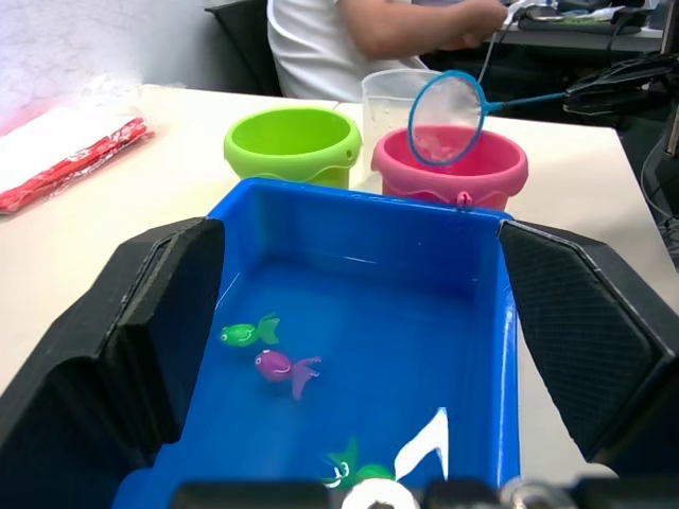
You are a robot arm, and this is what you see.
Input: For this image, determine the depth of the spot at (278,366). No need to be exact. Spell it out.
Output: Nine inches
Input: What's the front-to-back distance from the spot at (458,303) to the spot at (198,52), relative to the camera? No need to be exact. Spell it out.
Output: Twenty-one inches
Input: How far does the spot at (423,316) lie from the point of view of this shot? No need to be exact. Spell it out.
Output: Eleven inches
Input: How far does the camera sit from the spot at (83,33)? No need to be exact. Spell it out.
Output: Twenty-four inches
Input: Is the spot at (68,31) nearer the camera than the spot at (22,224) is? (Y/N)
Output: N
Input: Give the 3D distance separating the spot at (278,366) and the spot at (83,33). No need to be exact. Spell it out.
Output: Twenty-six inches
